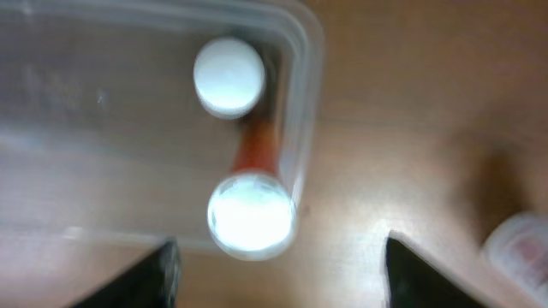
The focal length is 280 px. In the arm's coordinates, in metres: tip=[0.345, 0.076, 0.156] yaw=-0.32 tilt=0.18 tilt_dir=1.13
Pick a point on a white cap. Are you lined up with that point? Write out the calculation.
White cap: at (229, 68)
Spot straight below the gripper: (270, 218)
Gap right in the image ≈ -0.018 m
Gap up in the image ≈ 0.064 m
Image right, in the arm's axes = (cos(yaw), sin(yaw)) = (cos(-0.32), sin(-0.32)) = (0.949, -0.315)
Image up, in the arm's axes = (-sin(yaw), cos(yaw)) = (0.315, 0.949)
Move = gap right × image right + gap up × image up = -0.018 × (0.949, -0.315) + 0.064 × (0.315, 0.949) = (0.003, 0.066) m
Target = tip + move = (0.345, 0.076) + (0.003, 0.066) = (0.348, 0.142) m
Length of the move = √(0.003² + 0.066²) = 0.066 m
Lined up (within 0.02 m)? 0.066 ≥ 0.02, so no
